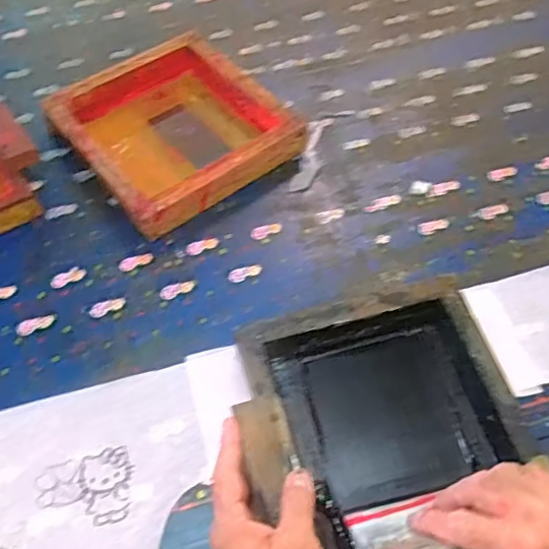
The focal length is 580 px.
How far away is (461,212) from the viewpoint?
0.69 metres

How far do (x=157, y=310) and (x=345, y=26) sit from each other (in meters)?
0.56

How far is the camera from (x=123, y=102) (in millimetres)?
785

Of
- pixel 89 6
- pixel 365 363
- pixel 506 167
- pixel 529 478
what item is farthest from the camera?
pixel 89 6

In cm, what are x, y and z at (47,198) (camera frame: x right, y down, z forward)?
(-28.3, -9.4, 72.0)

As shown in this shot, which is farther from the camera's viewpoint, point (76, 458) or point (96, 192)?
point (96, 192)

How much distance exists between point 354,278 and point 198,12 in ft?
1.84

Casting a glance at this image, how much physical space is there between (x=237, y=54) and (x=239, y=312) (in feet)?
1.46

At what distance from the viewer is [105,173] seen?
2.243ft

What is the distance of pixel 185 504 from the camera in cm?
50.8

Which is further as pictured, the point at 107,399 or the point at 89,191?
the point at 89,191

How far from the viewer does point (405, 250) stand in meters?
0.66

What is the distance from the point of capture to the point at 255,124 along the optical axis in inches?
31.12

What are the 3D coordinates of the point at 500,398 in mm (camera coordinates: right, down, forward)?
(201, 110, 513)

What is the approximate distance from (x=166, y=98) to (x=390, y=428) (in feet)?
1.74

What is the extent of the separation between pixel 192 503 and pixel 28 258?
0.34 meters

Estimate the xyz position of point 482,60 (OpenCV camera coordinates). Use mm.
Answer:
(304, -313, 845)

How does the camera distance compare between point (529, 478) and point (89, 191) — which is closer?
point (529, 478)

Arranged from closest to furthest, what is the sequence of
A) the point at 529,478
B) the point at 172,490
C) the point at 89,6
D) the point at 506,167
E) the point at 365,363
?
the point at 529,478, the point at 172,490, the point at 365,363, the point at 506,167, the point at 89,6

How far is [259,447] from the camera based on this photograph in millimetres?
471

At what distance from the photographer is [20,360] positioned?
1.954ft

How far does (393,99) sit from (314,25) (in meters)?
0.20

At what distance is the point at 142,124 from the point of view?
30.91 inches
